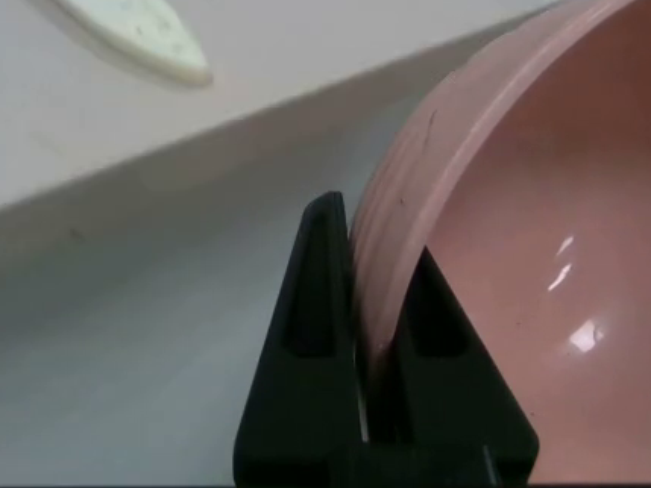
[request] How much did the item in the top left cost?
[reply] I can't tell its price from a photo.
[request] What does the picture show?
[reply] A black gripper has its two fingers on either side of the rim of a shiny pink bowl, near a pale ledge with a flat, whitish, round-ended object on it.
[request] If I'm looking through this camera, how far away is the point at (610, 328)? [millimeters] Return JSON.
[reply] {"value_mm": 164}
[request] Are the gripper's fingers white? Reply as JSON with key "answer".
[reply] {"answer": "no"}
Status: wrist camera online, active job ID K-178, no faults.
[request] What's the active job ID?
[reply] K-178
